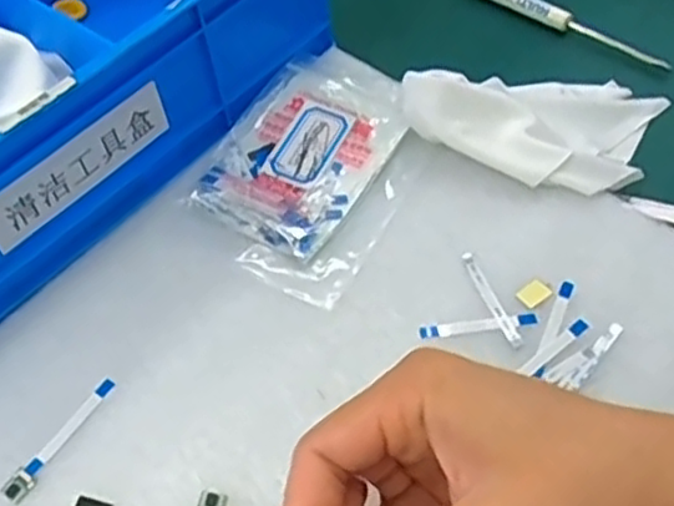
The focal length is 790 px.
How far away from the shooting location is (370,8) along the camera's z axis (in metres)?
0.538

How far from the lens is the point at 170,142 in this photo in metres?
0.394

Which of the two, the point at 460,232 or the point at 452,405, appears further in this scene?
the point at 460,232

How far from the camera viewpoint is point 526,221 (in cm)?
37.1

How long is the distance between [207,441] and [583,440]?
6.17 inches

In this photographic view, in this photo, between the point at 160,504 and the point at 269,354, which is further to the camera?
the point at 269,354

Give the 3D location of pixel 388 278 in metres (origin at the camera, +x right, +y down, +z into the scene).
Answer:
(0.023, 0.012, 0.360)

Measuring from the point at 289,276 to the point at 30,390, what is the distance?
0.124 metres

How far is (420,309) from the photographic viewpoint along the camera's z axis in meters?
0.350

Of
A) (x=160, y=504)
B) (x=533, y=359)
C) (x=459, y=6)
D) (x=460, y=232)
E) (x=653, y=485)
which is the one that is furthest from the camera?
(x=459, y=6)

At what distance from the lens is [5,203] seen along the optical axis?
334mm

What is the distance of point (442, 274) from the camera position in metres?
0.361

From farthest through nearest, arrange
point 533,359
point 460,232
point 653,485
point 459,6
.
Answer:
point 459,6
point 460,232
point 533,359
point 653,485

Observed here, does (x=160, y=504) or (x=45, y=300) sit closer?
(x=160, y=504)

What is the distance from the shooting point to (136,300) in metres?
0.361

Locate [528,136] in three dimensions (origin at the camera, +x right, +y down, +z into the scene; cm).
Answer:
(9.3, -5.7, 38.8)

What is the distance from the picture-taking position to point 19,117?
1.040ft

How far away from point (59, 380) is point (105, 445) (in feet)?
0.130

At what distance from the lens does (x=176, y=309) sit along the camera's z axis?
1.170 ft

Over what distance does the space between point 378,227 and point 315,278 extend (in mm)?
40

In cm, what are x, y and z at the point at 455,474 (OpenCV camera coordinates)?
(3.5, 6.5, 23.3)

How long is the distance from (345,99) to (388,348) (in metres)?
0.143

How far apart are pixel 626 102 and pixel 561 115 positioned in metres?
0.037
